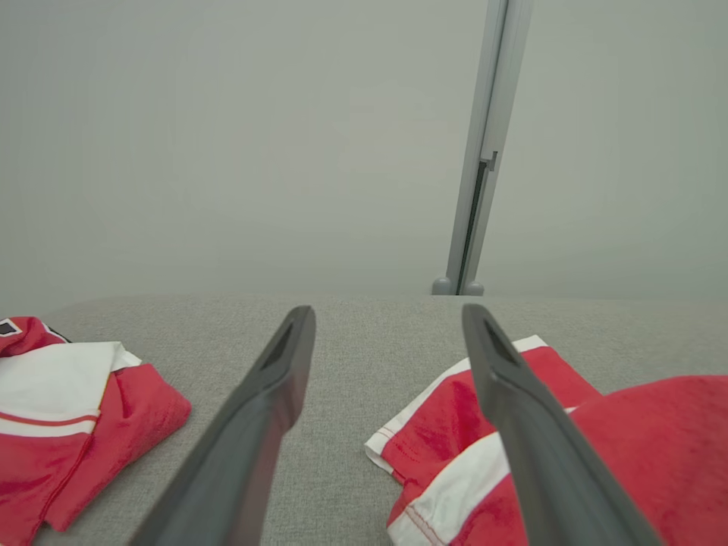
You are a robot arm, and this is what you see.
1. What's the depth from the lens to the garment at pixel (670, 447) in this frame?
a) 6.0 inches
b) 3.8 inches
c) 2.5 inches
a) 6.0 inches
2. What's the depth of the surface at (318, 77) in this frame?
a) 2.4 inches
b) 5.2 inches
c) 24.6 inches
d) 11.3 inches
c) 24.6 inches
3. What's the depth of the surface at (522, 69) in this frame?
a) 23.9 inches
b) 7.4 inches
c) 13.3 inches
a) 23.9 inches
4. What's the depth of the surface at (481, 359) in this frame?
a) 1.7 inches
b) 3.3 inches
b) 3.3 inches
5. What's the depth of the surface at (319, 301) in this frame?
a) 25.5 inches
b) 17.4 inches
b) 17.4 inches
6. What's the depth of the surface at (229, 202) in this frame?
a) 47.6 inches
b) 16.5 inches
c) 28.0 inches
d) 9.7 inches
c) 28.0 inches
